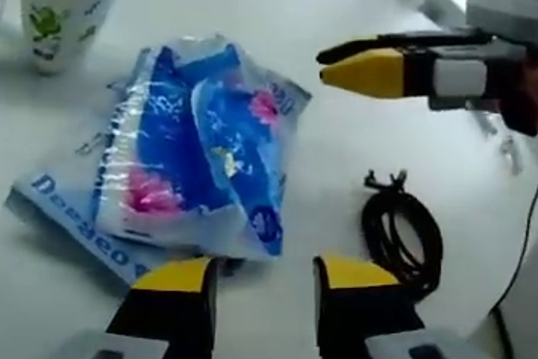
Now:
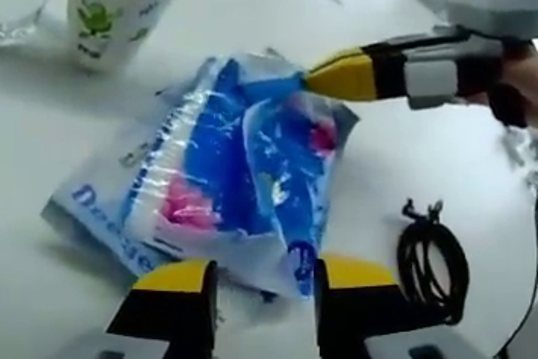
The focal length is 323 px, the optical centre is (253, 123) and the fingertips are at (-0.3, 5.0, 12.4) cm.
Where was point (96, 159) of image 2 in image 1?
[53, 151]
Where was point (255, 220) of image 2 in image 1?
[213, 194]
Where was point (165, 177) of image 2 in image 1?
[124, 170]
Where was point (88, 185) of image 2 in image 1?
[47, 175]
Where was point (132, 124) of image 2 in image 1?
[86, 117]
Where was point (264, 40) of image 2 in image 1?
[213, 25]
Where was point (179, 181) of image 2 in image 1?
[137, 171]
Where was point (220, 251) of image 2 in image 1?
[185, 229]
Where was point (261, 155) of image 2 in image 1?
[209, 130]
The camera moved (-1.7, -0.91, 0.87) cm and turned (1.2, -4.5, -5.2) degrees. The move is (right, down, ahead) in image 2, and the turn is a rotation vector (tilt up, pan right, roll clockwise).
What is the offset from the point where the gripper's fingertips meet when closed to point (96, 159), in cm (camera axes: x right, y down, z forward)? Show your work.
Same point in image 1: (53, 151)
Lens distortion: too large to triangulate
Depth ≈ 14.5 cm
Right of the camera ≈ -7.8 cm
Down from the camera ≈ 1.8 cm
From the fingertips = (right, down, depth) - fingertips = (-7.8, 1.8, 14.5) - (-0.3, 5.0, 12.4) = (-7.5, -3.2, 2.1) cm
Between the fingers? no
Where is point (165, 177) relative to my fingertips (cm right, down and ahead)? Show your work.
Same point in image 1: (124, 170)
Lens distortion: too large to triangulate
Depth ≈ 15.3 cm
Right of the camera ≈ -4.3 cm
Down from the camera ≈ 2.7 cm
From the fingertips = (right, down, depth) - fingertips = (-4.3, 2.7, 15.3) - (-0.3, 5.0, 12.4) = (-4.0, -2.3, 2.9) cm
Between the fingers? no
